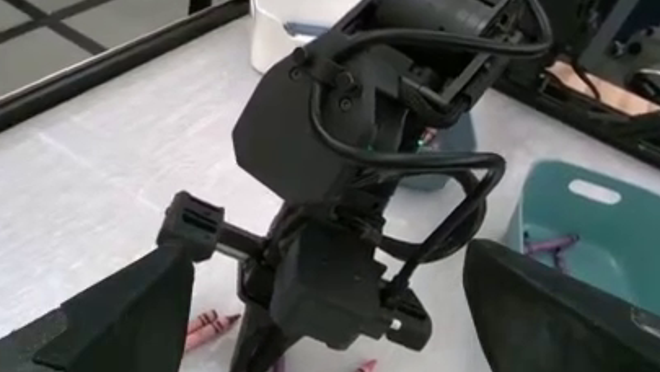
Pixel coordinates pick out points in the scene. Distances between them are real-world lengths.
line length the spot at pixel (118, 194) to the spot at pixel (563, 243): 0.437 m.
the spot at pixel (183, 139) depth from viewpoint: 0.523 m.
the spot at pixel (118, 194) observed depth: 0.449 m.
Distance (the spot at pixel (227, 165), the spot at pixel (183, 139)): 0.055 m.
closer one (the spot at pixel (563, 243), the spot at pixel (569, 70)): The spot at pixel (563, 243).
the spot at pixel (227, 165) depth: 0.513 m.
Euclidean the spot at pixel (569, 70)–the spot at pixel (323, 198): 0.745 m.
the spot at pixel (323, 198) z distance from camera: 0.224 m.
